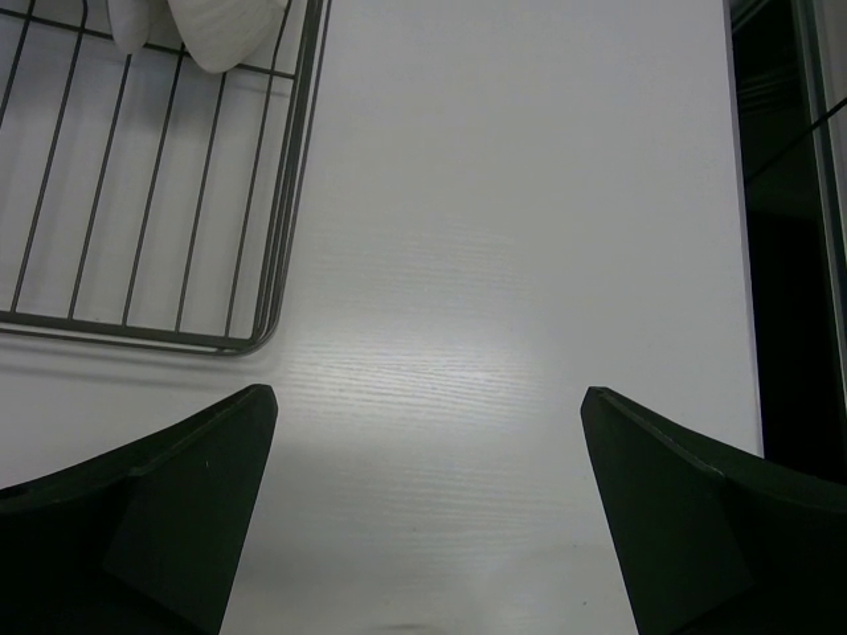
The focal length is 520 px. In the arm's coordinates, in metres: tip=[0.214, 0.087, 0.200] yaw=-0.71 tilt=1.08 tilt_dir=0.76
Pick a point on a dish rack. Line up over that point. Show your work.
Dish rack: at (151, 171)
Spot straight below the gripper: (365, 423)
Gap right in the image ≈ -0.148 m
Gap up in the image ≈ 0.167 m
Image right, in the arm's axes = (cos(yaw), sin(yaw)) = (cos(-0.71), sin(-0.71)) = (0.758, -0.652)
Image up, in the arm's axes = (-sin(yaw), cos(yaw)) = (0.652, 0.758)
Move = gap right * image right + gap up * image up = -0.148 * (0.758, -0.652) + 0.167 * (0.652, 0.758) = (-0.003, 0.223) m
Target = tip + move = (0.214, 0.087) + (-0.003, 0.223) = (0.211, 0.310) m
Length of the move = sqrt((-0.003)^2 + 0.223^2) = 0.223 m
Lined up before moving (within 0.02 m)? 0.223 >= 0.02, so no
